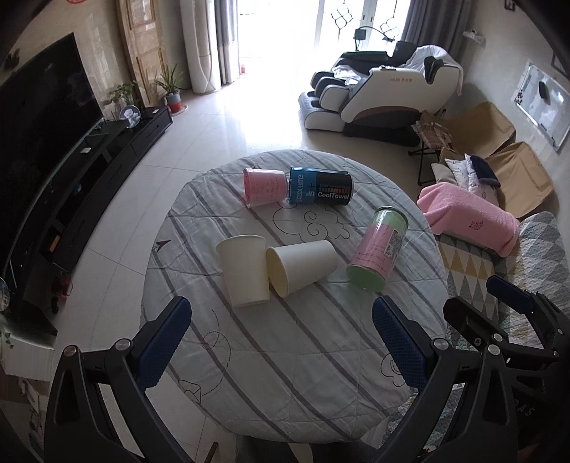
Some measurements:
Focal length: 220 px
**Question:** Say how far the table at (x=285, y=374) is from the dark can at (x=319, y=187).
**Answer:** About 0.30 meters, straight-line.

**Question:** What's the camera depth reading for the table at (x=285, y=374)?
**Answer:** 0.26 meters or so.

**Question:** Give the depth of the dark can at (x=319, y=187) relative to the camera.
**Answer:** About 0.36 meters.

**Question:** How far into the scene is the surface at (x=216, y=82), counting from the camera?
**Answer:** Around 2.08 meters.

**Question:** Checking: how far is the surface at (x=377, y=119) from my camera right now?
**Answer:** That's 1.49 meters.

